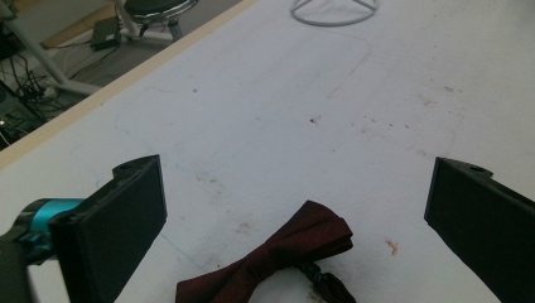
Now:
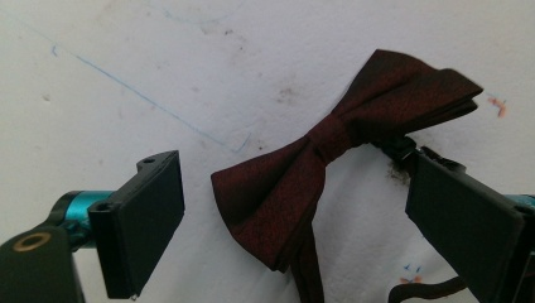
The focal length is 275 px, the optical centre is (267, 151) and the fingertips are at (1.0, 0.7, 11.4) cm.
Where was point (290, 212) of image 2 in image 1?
out of view
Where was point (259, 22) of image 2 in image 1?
[234, 175]
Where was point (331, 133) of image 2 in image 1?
[259, 257]
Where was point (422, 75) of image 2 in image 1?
[329, 220]
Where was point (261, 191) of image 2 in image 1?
[206, 298]
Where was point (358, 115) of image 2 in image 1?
[279, 245]
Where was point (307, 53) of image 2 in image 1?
[262, 199]
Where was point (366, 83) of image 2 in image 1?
[292, 223]
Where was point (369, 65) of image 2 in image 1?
[299, 210]
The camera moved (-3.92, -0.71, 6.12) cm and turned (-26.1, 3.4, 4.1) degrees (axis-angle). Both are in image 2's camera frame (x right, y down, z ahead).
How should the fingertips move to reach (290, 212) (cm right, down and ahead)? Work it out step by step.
Match in image 1: out of view, so can't triangulate
Depth: about 9.4 cm
Right of the camera = (x - centre x) * depth / focal length = (290 - 267) * 9.4 / 275 = 0.8 cm
Down from the camera = (y - centre y) * depth / focal length = (212 - 151) * 9.4 / 275 = 2.1 cm
From the fingertips = (right, down, depth) - fingertips = (0.8, 2.1, 9.4) - (1.0, 0.7, 11.4) = (-0.2, 1.4, -2.0) cm
Between the fingers? yes
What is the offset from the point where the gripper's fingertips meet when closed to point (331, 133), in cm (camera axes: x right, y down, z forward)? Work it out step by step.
Match in image 1: (259, 257)
Lens distortion: small
With the camera's turn undone = (259, 257) rotated by (26.1, -3.4, -4.1) degrees = (246, 128)
Disparity in x = 246 - 331 = -85 px
Pixels from centre = 246 - 267 = -21 px
Depth = (focal length * move right - pixels from centre * move ahead) / disparity = (275 * (-3.92) - (-21) * 6.12) / (-85) = (-1078 - (-128.52)) / (-85) = -949.48 / (-85) = 11.2 cm
Right of the camera = (x - centre x) * depth / focal length = (331 - 267) * 11.2 / 275 = 2.6 cm
Down from the camera = (y - centre y) * depth / focal length = (133 - 151) * 11.2 / 275 = -0.7 cm
From the fingertips = (right, down, depth) - fingertips = (2.6, -0.7, 11.2) - (1.0, 0.7, 11.4) = (1.6, -1.4, -0.2) cm
Between the fingers? maybe
